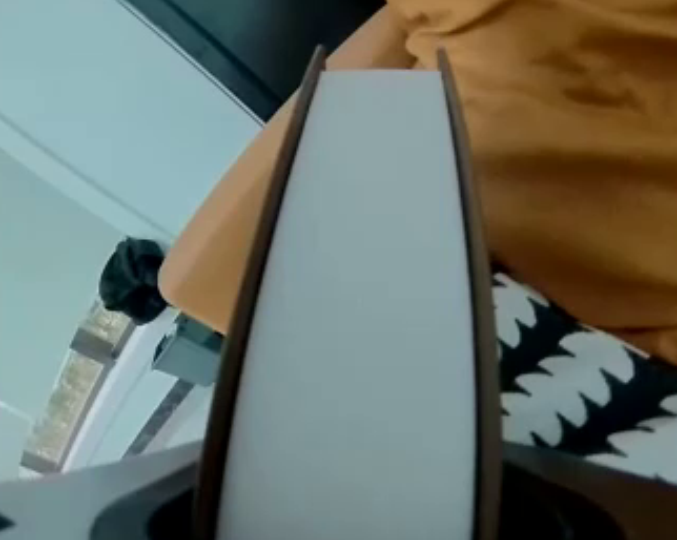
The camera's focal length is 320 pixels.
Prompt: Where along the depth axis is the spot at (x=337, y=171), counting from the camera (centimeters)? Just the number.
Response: 8.8

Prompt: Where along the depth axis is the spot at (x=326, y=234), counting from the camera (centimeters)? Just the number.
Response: 7.8

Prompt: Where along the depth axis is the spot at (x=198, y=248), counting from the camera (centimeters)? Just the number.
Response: 38.8

